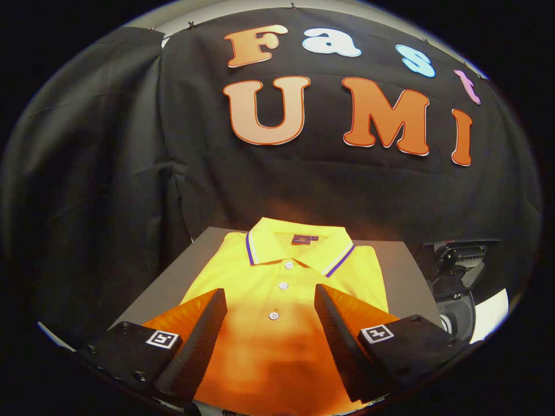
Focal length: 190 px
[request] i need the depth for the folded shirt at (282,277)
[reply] 22.9 centimeters.
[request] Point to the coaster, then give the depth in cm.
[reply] Not visible.
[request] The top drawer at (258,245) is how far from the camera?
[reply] Top drawer not visible.
